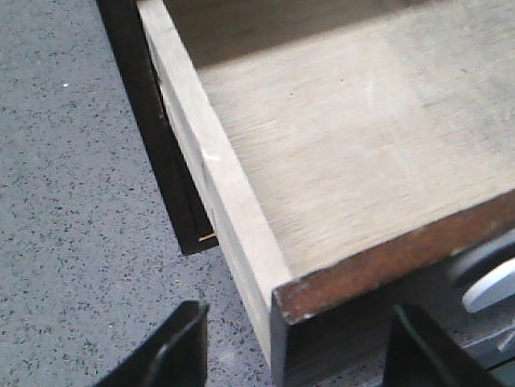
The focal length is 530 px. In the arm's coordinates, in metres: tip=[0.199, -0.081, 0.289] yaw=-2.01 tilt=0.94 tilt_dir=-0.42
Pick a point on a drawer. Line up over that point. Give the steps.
Drawer: at (379, 112)
Where the gripper would land: (299, 342)
Offset right in the picture ~ 0.035 m
Offset up in the picture ~ 0.127 m
Picture right, in the arm's axes = (cos(yaw), sin(yaw)) = (cos(-2.01), sin(-2.01)) = (-0.425, -0.905)
Picture up, in the arm's axes = (-sin(yaw), cos(yaw)) = (0.905, -0.425)
Move = offset right * picture right + offset up * picture up = 0.035 * (-0.425, -0.905) + 0.127 * (0.905, -0.425) = (0.100, -0.086) m
Target = tip + move = (0.199, -0.081) + (0.100, -0.086) = (0.299, -0.167) m
Distance to move = sqrt(0.100**2 + (-0.086)**2) = 0.132 m
Lined up to begin with (within 0.02 m)? 0.132 >= 0.02, so no
